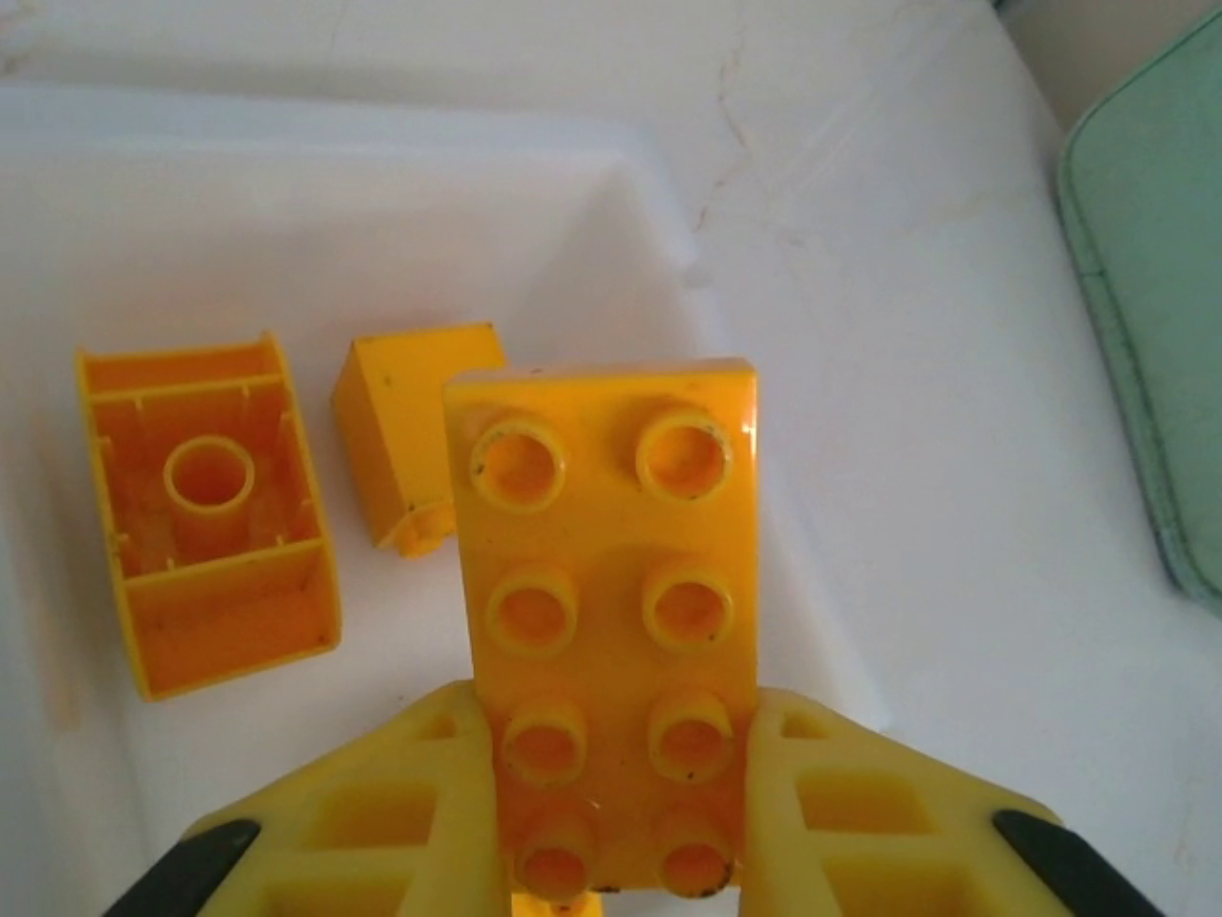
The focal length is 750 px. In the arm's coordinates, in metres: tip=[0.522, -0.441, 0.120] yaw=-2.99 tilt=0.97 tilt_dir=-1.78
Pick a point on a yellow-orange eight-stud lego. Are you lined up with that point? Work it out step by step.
Yellow-orange eight-stud lego: pixel (608, 575)
Where the gripper would land if it went straight down: (624, 737)
Offset right in the picture ≈ -0.012 m
Offset up in the picture ≈ 0.014 m
Picture right, in the arm's axes = (cos(yaw), sin(yaw)) = (cos(-2.99), sin(-2.99)) = (-0.989, -0.151)
Picture up, in the arm's axes = (-sin(yaw), cos(yaw)) = (0.151, -0.989)
Move = offset right × picture right + offset up × picture up = -0.012 × (-0.989, -0.151) + 0.014 × (0.151, -0.989) = (0.014, -0.012) m
Target = tip + move = (0.522, -0.441) + (0.014, -0.012) = (0.536, -0.453) m
Distance to move = √(0.014² + (-0.012)²) = 0.018 m
Lined up (within 0.02 m)? 0.018 < 0.02, so yes
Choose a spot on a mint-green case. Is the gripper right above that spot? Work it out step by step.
Mint-green case: pixel (1156, 287)
Where the gripper would land if it went straight down: (624, 737)
Offset right in the picture ≈ 0.288 m
Offset up in the picture ≈ 0.196 m
Picture right, in the arm's axes = (cos(yaw), sin(yaw)) = (cos(-2.99), sin(-2.99)) = (-0.989, -0.151)
Picture up, in the arm's axes = (-sin(yaw), cos(yaw)) = (0.151, -0.989)
Move = offset right × picture right + offset up × picture up = 0.288 × (-0.989, -0.151) + 0.196 × (0.151, -0.989) = (-0.255, -0.237) m
Target = tip + move = (0.522, -0.441) + (-0.255, -0.237) = (0.267, -0.678) m
Distance to move = √((-0.255)² + (-0.237)²) = 0.348 m
Lined up (within 0.02 m)? 0.348 ≥ 0.02, so no
